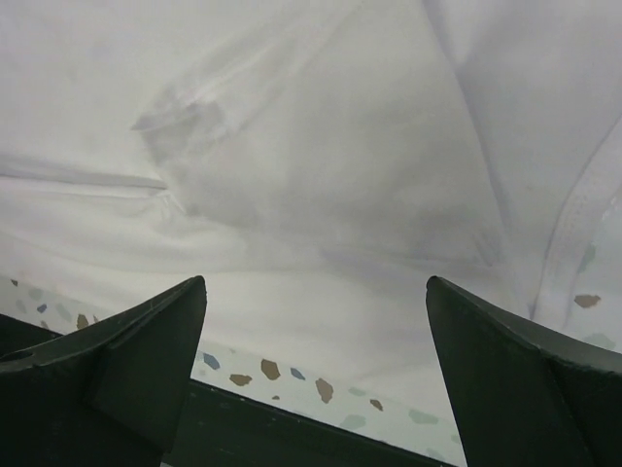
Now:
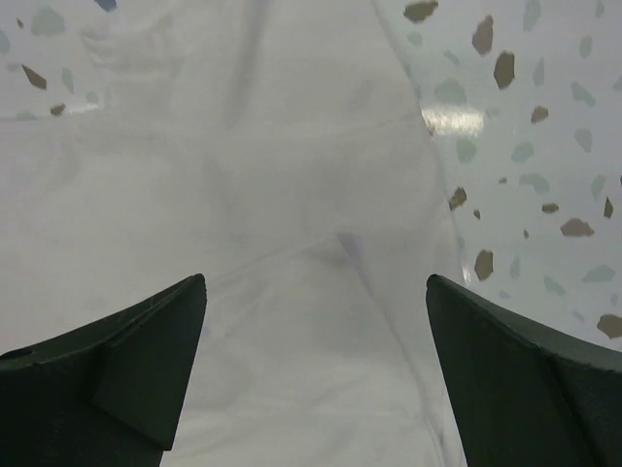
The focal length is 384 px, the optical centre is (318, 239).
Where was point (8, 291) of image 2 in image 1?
[20, 30]
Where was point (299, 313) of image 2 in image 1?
[346, 66]
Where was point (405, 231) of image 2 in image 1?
out of view
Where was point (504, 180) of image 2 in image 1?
out of view
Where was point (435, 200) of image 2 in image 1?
out of view
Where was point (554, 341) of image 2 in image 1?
on the gripper
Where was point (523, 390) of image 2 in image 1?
on the gripper
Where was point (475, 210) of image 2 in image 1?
out of view
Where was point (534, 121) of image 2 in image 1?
out of view
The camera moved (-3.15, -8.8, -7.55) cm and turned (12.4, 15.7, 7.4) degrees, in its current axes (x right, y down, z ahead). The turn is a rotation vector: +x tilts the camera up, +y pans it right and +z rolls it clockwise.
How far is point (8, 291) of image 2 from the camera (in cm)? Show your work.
Same point in image 1: (20, 30)
Lens distortion: small
Corrected for the turn = (20, 30) rotated by (-12.4, -15.7, -7.4) degrees = (-183, 135)
Disparity in x = -183 - 8 = -191 px
Pixels from centre = -183 - 318 = -501 px
Depth = (focal length * move right - pixels from centre * move ahead) / disparity = (384 * (-3.15) - (-501) * (-7.55)) / (-191) = (-1209.6 - 3782.55) / (-191) = -4992.15 / (-191) = 26.1 cm
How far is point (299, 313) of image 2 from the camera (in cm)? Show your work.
Same point in image 1: (346, 66)
Lens distortion: small
Corrected for the turn = (346, 66) rotated by (-12.4, -15.7, -7.4) degrees = (225, 160)
Disparity in y = 160 - 313 = -153 px
Pixels from centre = 160 - 239 = -79 px
Depth = (focal length * move down - pixels from centre * move ahead) / disparity = (384 * (-8.8) - (-79) * (-7.55)) / (-153) = (-3379.2 - 596.45) / (-153) = -3975.65 / (-153) = 26.0 cm
